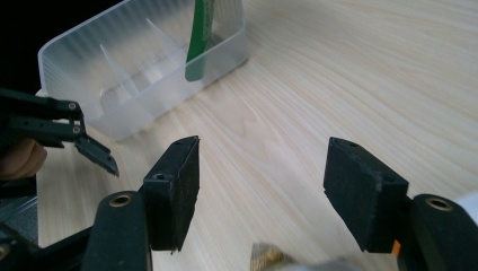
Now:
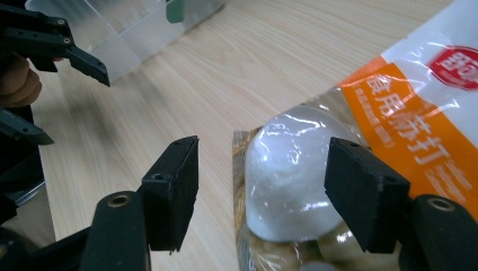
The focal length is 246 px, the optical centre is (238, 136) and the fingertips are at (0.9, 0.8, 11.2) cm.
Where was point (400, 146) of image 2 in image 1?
out of view
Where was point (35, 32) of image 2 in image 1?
[42, 120]
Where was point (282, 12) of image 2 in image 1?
[311, 79]
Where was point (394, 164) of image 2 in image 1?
out of view
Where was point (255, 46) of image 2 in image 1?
[280, 121]
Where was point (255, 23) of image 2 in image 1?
[281, 88]
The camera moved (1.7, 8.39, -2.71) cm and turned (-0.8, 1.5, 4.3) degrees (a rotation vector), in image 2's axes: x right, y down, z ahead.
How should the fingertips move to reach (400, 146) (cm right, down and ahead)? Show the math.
Same point in image 1: out of view, so can't triangulate
Depth ≈ 12.3 cm
Right of the camera = (x − centre x) × depth ÷ focal length = (400 − 238) × 12.3 ÷ 246 = 8.1 cm
Down from the camera = (y − centre y) × depth ÷ focal length = (146 − 136) × 12.3 ÷ 246 = 0.5 cm
From the fingertips = (right, down, depth) − fingertips = (8.1, 0.5, 12.3) − (0.9, 0.8, 11.2) = (7.2, -0.3, 1.1) cm
If I closed now, would that point be between the fingertips? no
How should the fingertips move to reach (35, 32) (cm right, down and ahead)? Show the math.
Same point in image 1: (42, 120)
Lens distortion: small
Without the rotation = (42, 120) rotated by (0.8, -1.5, -4.3) degrees = (30, 131)
Disparity in y = 131 − 32 = 99 px
Pixels from centre = 131 − 136 = -5 px
Depth = (focal length × move down − pixels from centre × move ahead) ÷ disparity = (246 × 8.39 − (-5) × (-2.71)) ÷ 99 = (2063.94 − 13.55) ÷ 99 = 2050.39 ÷ 99 = 20.7 cm
Right of the camera ≈ -17.3 cm
Down from the camera ≈ -8.9 cm
From the fingertips = (right, down, depth) − fingertips = (-17.3, -8.9, 20.7) − (0.9, 0.8, 11.2) = (-18.2, -9.7, 9.5) cm
If I closed now, would that point be between the fingertips? no
